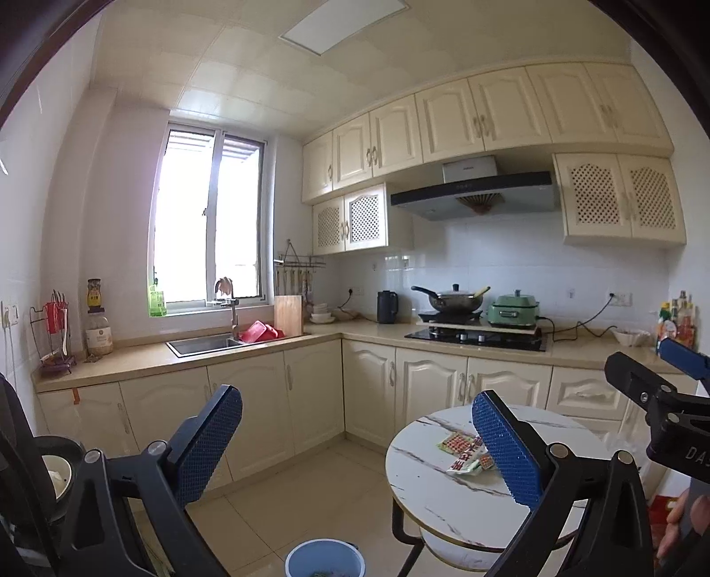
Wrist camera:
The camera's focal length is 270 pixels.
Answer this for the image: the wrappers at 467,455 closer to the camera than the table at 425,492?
no
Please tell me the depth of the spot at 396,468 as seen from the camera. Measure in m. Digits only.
0.47
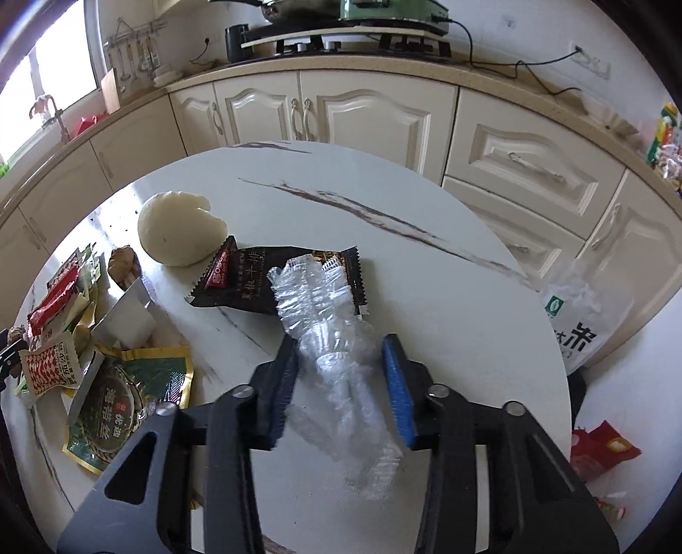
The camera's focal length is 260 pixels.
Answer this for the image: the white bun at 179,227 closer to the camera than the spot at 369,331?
no
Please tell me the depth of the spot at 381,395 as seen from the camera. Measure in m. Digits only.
0.11
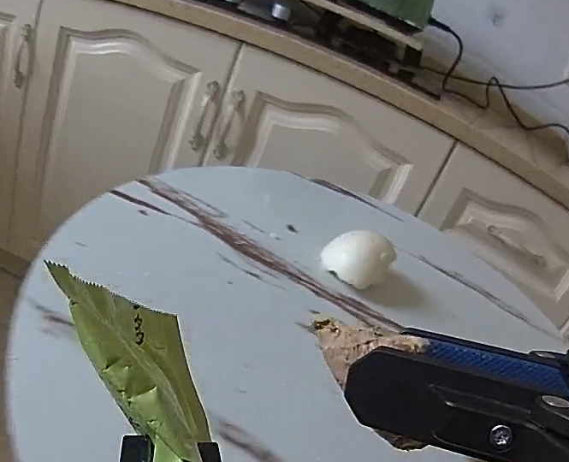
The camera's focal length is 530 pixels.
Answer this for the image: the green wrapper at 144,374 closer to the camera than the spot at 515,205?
yes
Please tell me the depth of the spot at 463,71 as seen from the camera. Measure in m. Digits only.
1.41
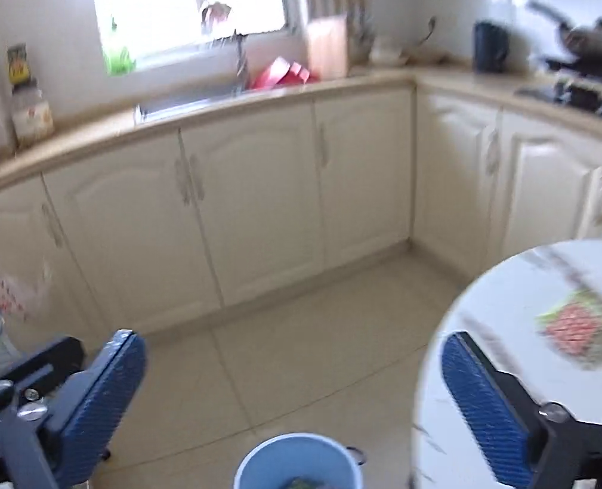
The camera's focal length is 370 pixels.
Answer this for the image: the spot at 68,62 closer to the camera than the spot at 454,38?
yes
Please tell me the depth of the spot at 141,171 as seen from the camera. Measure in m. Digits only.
1.00
